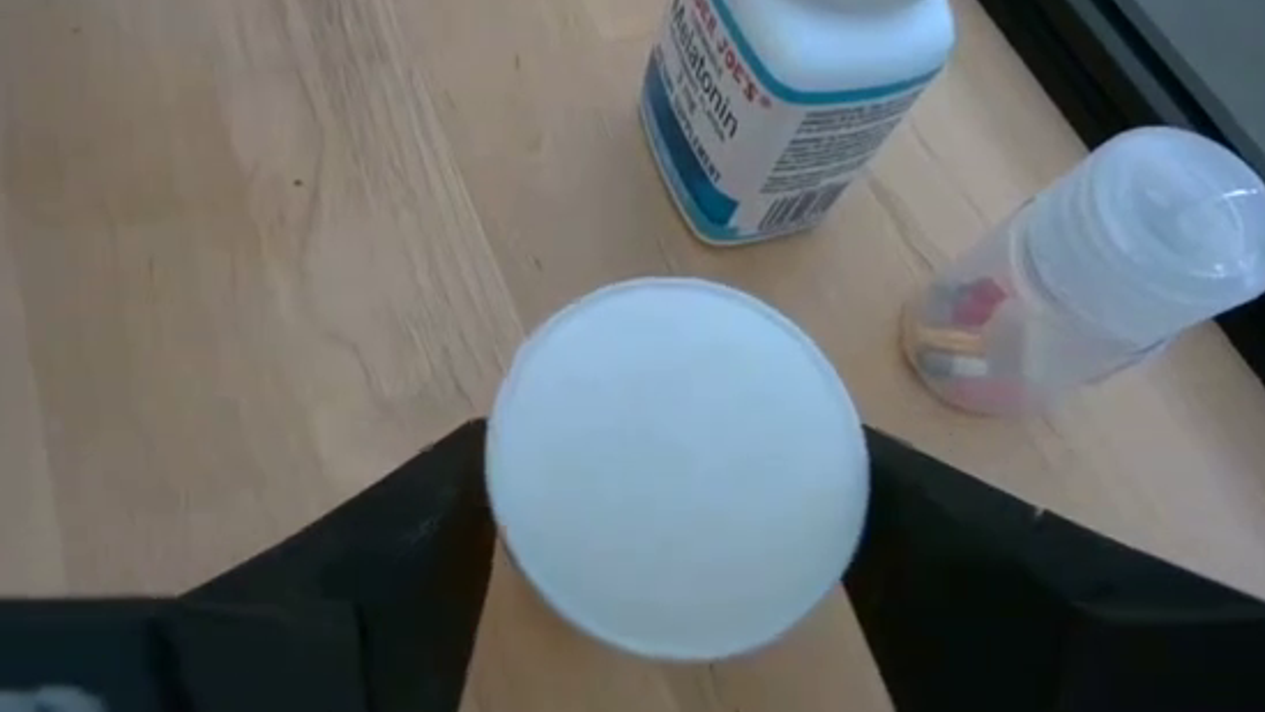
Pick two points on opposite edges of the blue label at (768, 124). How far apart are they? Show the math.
Physical size ~ 5.1 cm
Opposite edges: (653, 48), (851, 178)
Size in the image = sqrt((851 - 653)**2 + (178 - 48)**2) = 237 px
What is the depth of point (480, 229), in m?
0.17
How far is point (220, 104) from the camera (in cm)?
17.4
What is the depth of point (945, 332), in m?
0.16
